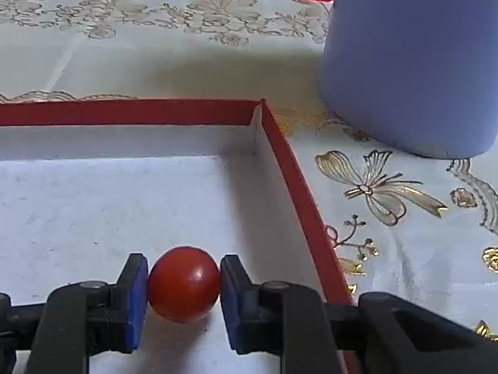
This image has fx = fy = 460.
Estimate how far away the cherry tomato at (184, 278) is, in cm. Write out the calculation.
Physical size ~ 2.3 cm
Opposite edges: (174, 321), (193, 247)
Size in pixels = sqrt((193 - 174)**2 + (321 - 247)**2) = 76 px
Distance = focal length * physical size / size in pixels = 460 * 2.3 / 76 = 13.9 cm
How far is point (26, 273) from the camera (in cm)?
18.6
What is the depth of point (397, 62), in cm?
25.9
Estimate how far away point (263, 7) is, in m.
0.489
